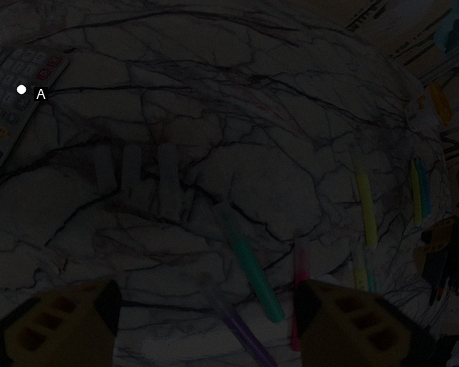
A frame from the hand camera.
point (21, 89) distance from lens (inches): 6.4
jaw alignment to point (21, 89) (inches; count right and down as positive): (-6.7, -3.3)
